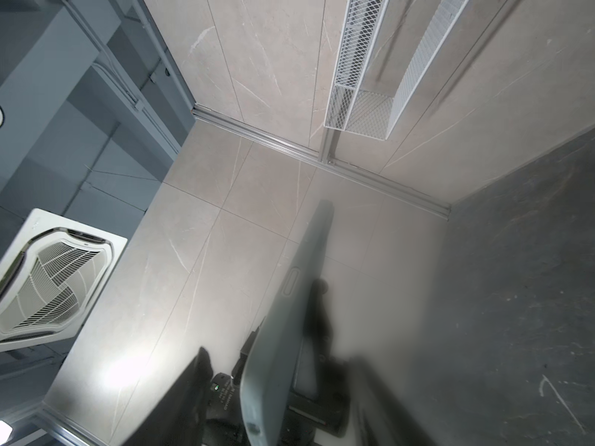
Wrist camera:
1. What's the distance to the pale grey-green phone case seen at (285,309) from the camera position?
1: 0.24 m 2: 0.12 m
2
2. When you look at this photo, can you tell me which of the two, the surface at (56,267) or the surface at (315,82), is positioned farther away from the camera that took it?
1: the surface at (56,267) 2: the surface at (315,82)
1
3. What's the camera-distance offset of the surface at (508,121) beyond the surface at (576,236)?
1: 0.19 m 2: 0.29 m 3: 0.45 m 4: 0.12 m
4
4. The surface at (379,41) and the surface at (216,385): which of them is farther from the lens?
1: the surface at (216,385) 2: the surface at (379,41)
2
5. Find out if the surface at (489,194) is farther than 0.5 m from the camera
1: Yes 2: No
1
